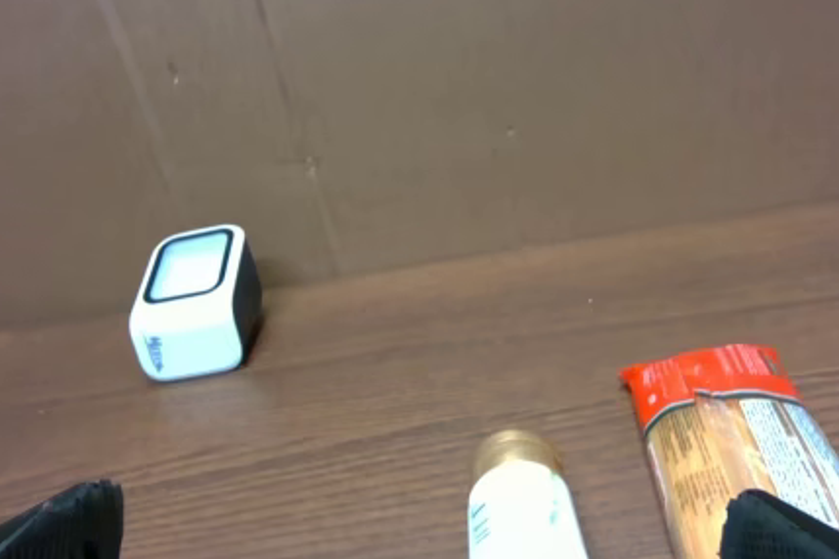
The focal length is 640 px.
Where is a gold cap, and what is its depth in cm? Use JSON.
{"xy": [513, 444], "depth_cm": 30.1}
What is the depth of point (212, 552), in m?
0.349
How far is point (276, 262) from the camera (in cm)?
65.9
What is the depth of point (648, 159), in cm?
57.6
